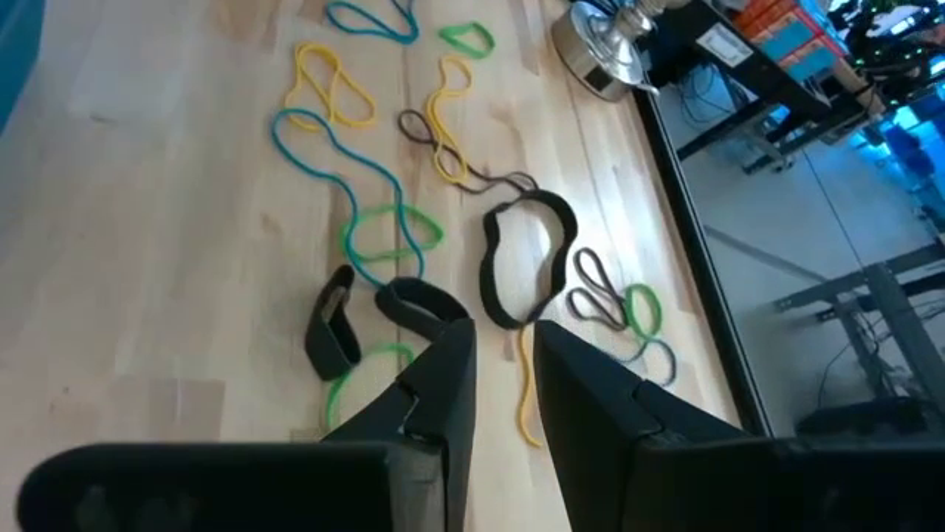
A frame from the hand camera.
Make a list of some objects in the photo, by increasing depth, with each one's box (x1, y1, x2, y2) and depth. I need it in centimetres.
black elastic band: [304, 265, 362, 381]; 23.7 cm
green rubber band: [325, 343, 415, 432]; 27.8 cm
black elastic band: [375, 278, 470, 341]; 28.5 cm
yellow rubber band: [284, 41, 377, 132]; 32.1 cm
black elastic band: [480, 189, 579, 330]; 33.0 cm
green rubber band: [340, 204, 444, 263]; 33.3 cm
yellow rubber band: [425, 55, 472, 183]; 38.0 cm
black elastic band: [566, 247, 629, 332]; 41.4 cm
black elastic band: [397, 108, 539, 195]; 41.5 cm
green rubber band: [439, 22, 495, 59]; 44.9 cm
black metal frame: [633, 92, 774, 436]; 47.5 cm
orange and blue box: [778, 34, 843, 81]; 138.5 cm
black metal frame: [650, 1, 831, 160]; 145.9 cm
black metal frame: [774, 242, 945, 412]; 236.6 cm

